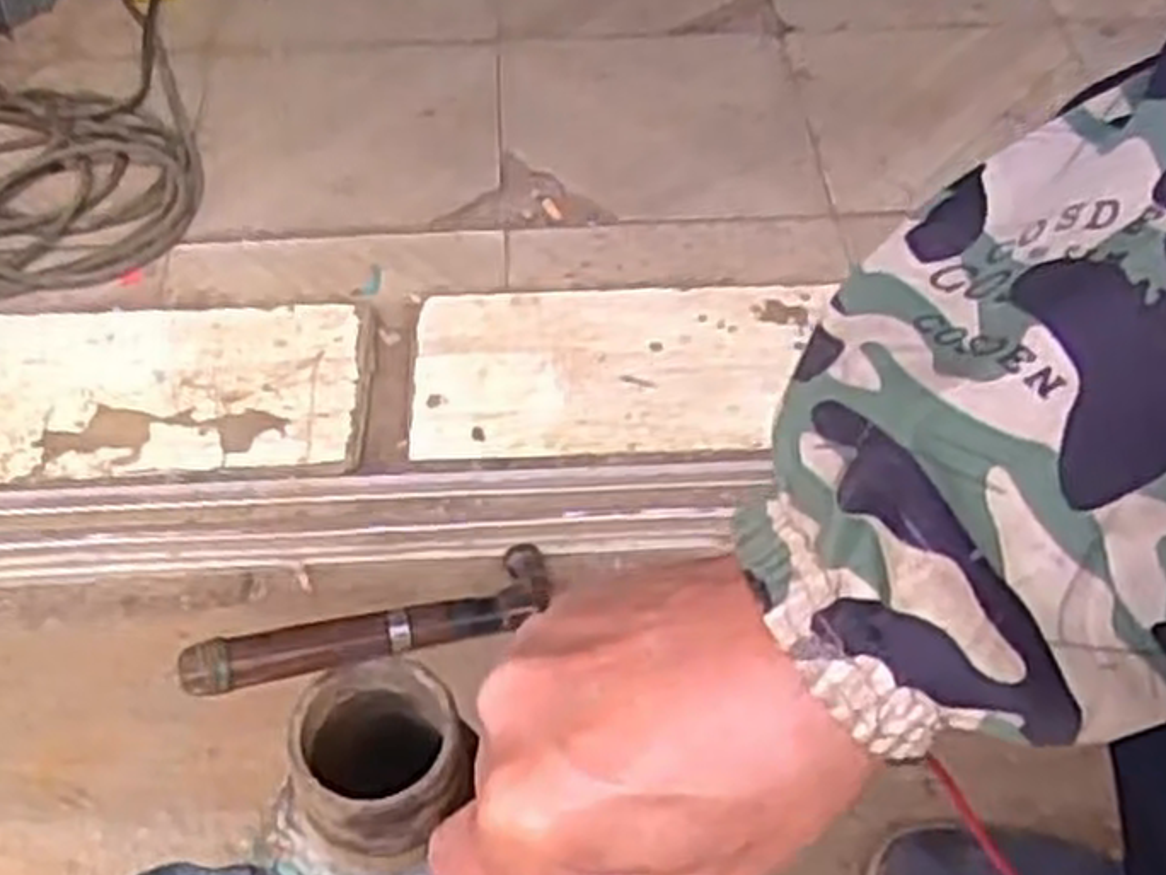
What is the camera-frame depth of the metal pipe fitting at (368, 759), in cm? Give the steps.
Edges: (383, 658), (382, 859)
Real size parallel to the image plane ≈ 5.9 cm
Size in the image = √((383 - 382)² + (859 - 658)²) = 201 px
Focal length ≈ 1280 px
Depth = focal length × real size / size in the image = 1280 × 5.9 / 201 = 37.6 cm
